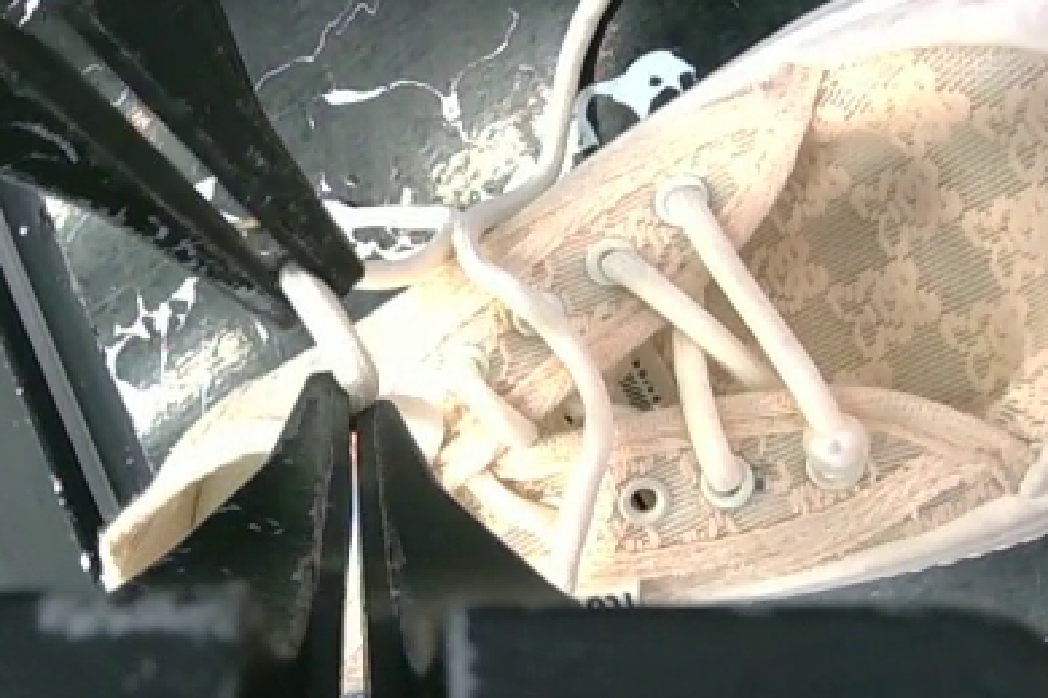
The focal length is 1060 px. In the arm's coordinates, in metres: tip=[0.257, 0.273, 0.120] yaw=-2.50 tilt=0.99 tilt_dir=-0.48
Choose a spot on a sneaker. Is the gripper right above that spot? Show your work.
Sneaker: pixel (885, 285)
Where the gripper would land: (474, 393)
Offset right in the image ~ 0.058 m
Offset up in the image ~ 0.018 m
Image right, in the arm's axes = (cos(yaw), sin(yaw)) = (cos(-2.50), sin(-2.50)) = (-0.801, -0.598)
Image up, in the arm's axes = (-sin(yaw), cos(yaw)) = (0.598, -0.801)
Move = offset right * image right + offset up * image up = 0.058 * (-0.801, -0.598) + 0.018 * (0.598, -0.801) = (-0.036, -0.049) m
Goal = tip + move = (0.257, 0.273) + (-0.036, -0.049) = (0.221, 0.224) m
Length of the move = sqrt((-0.036)**2 + (-0.049)**2) = 0.061 m
Lined up (within 0.02 m)? 0.061 >= 0.02, so no
